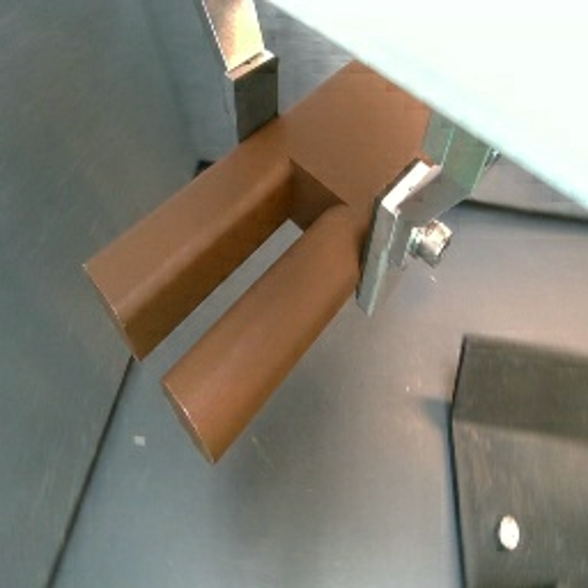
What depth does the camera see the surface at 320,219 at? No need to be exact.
roughly 14 cm
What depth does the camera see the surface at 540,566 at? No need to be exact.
roughly 18 cm
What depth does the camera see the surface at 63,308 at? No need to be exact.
roughly 21 cm
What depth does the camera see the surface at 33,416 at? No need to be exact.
roughly 19 cm
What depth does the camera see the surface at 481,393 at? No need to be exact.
roughly 21 cm
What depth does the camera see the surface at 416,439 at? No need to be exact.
roughly 22 cm
